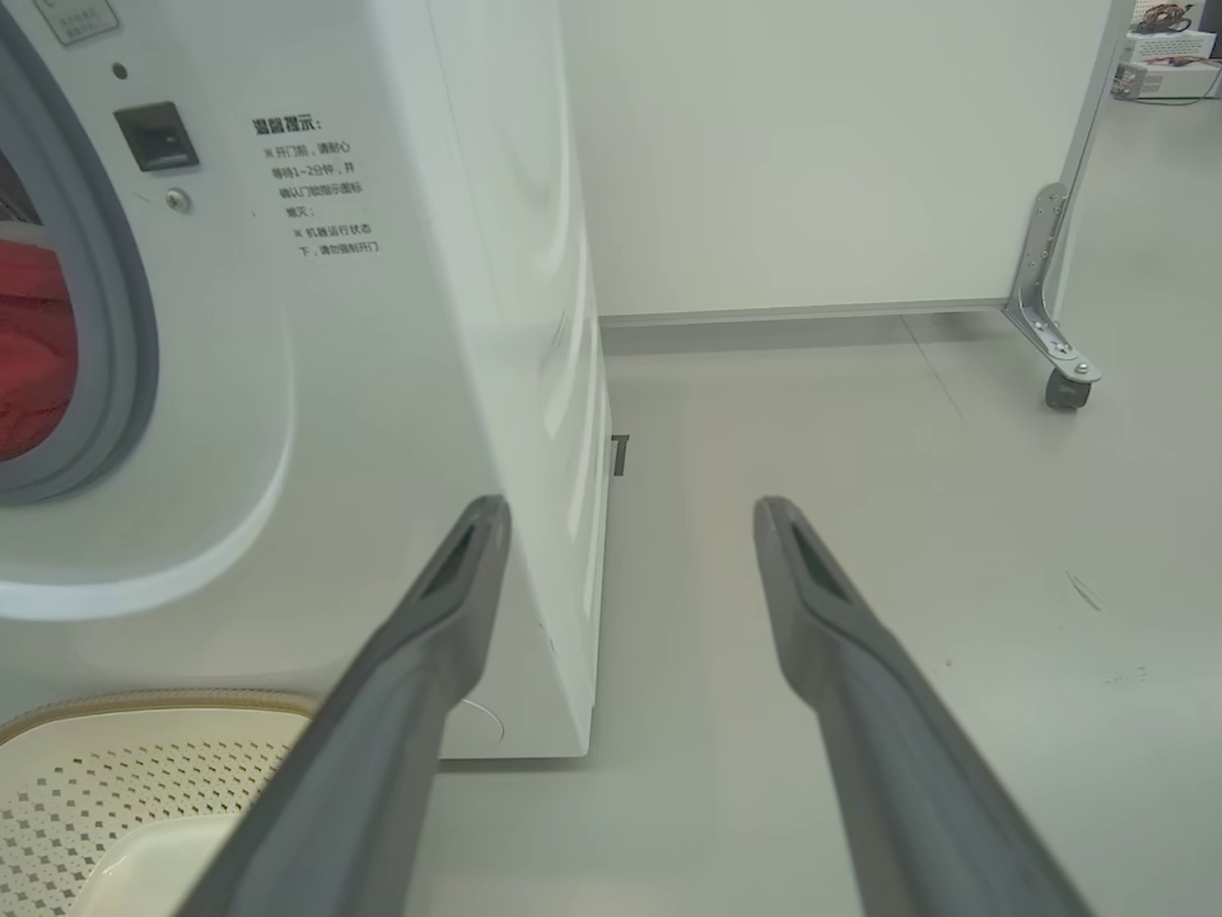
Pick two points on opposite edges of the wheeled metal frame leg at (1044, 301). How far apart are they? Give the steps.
Real span ≈ 24.5 cm
Edges: (1031, 221), (1063, 408)
Span in pixels = √((1063 − 1031)² + (408 − 221)²) = 190 px
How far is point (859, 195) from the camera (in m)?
0.762
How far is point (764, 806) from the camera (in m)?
0.451
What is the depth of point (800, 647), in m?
0.090
